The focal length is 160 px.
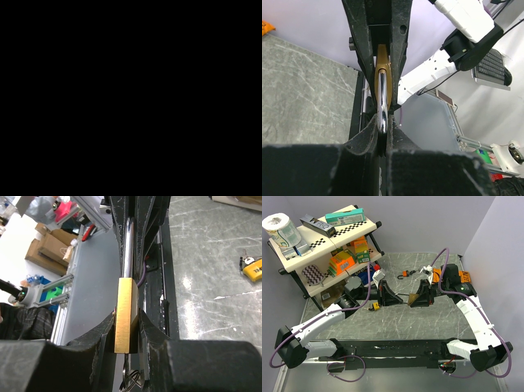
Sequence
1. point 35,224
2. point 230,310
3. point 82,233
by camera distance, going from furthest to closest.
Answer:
point 35,224 → point 82,233 → point 230,310

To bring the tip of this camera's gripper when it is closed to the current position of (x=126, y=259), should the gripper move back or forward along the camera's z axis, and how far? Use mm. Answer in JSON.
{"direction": "back", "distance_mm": 23}

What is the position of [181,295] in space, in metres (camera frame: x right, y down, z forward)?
(0.144, 0.007, 0.482)

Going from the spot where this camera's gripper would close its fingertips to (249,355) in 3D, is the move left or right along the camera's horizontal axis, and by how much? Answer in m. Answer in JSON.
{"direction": "right", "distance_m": 0.028}

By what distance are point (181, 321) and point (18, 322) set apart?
2.799 feet

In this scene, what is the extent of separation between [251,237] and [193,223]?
0.193m

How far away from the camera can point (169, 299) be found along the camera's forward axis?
504 millimetres

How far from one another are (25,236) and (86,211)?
1.972m

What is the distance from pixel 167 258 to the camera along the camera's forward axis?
1.873 feet

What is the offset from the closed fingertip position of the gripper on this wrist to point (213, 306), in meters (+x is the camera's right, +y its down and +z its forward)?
(0.214, 0.016, 0.270)

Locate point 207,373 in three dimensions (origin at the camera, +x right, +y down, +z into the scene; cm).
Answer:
(1.4, 1.5, 3.0)

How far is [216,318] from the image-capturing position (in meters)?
0.404

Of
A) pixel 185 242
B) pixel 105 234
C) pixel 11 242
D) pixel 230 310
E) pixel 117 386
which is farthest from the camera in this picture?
pixel 11 242

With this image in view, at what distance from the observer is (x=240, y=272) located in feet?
1.364

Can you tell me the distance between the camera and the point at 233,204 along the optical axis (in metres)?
0.495

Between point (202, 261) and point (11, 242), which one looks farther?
point (11, 242)

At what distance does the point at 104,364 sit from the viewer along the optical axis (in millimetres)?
89

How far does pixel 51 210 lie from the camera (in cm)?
136.7

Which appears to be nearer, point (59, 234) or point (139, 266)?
point (139, 266)

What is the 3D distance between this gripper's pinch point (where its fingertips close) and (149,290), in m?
0.407

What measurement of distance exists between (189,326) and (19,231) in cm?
260.7

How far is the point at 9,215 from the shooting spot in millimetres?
2092

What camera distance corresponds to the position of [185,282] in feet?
1.615

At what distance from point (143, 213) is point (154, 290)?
0.418 meters

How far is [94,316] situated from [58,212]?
116.1cm

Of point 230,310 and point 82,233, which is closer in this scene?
point 230,310

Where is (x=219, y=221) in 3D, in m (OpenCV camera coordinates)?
(0.275, -0.231, 0.510)
